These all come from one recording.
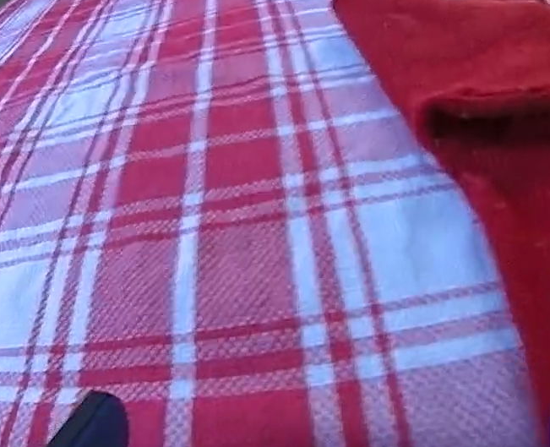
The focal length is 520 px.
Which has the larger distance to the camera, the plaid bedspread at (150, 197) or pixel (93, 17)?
pixel (93, 17)

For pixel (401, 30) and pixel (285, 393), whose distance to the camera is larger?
pixel (401, 30)

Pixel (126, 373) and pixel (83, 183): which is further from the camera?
pixel (83, 183)

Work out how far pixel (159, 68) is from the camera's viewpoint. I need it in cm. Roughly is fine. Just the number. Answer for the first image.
32

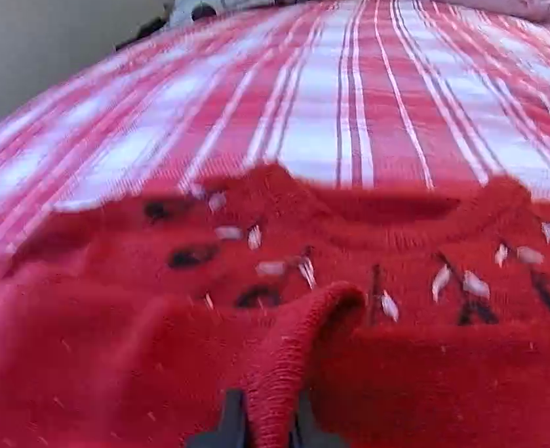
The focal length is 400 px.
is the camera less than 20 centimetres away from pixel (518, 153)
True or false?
false

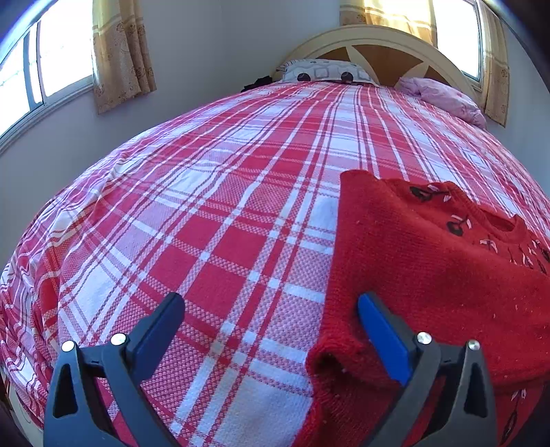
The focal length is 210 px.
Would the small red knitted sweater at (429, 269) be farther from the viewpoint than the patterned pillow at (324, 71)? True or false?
false

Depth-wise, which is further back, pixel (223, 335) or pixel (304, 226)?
pixel (304, 226)

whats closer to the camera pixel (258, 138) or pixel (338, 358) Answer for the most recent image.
pixel (338, 358)

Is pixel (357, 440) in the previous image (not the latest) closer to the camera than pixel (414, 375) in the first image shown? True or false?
true

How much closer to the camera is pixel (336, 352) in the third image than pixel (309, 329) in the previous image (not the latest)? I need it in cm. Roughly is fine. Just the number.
4

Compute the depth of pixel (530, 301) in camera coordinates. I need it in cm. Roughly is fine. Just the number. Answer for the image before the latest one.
14

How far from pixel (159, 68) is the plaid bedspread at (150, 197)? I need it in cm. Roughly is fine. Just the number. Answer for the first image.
14

